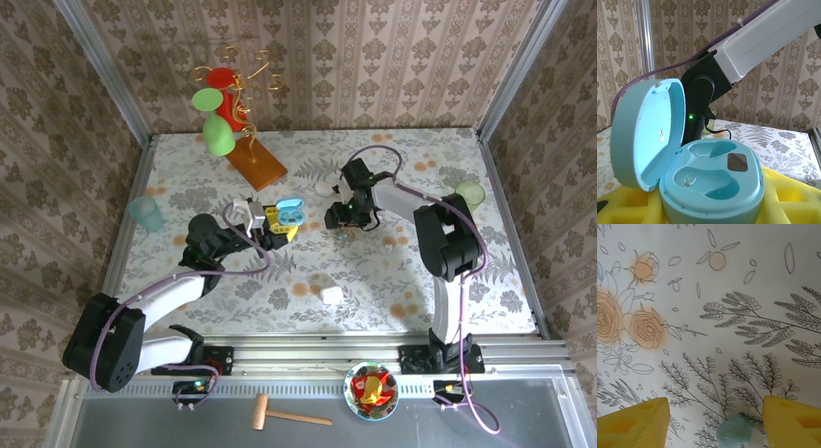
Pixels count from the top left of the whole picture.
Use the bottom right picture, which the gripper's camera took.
From where the picture was taken, the pale blue earbud at (734, 434) is about 10.2cm away.
Of the point at (806, 256) and the point at (741, 421), the one with the larger depth is the point at (741, 421).
The point at (692, 397) and the point at (819, 259) differ in depth, and the closer of them is the point at (819, 259).
The estimated distance from the point at (692, 397) to the pale blue earbud at (734, 434) is 3.5cm.
The estimated depth of the point at (735, 390) from the camera is 10.9cm.
As far as I can tell, the point at (721, 250) is 9.2cm from the camera.
The distance between the lens and the point at (701, 331) is 10.8cm.
